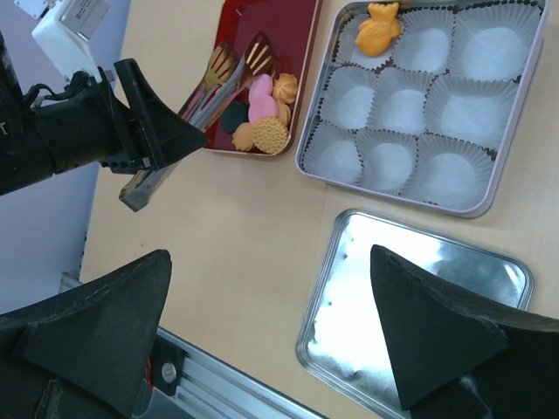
Input: To place the red tray at <288, 21> at the white fluted paper cup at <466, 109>, which direction across the image would it travel, left or right?
Output: right
Input: Is the gap between the gripper fingertips and the pink cookie at <263, 86> larger than 0.2 metres, measured in a straight line? Reply YES or NO.
Output: YES
Input: Please indicate whether the gripper jaws are to the right or left of the orange flower cookie at <377, 30> in the image.
Output: left
Input: Is the orange flower cookie at <377, 30> down or up from the white fluted paper cup, going by the image?
Output: up
Input: Considering only the image's vertical axis, to reach the red tray at <288, 21>, which way does the pink cookie at <263, 86> need to move?
Output: up
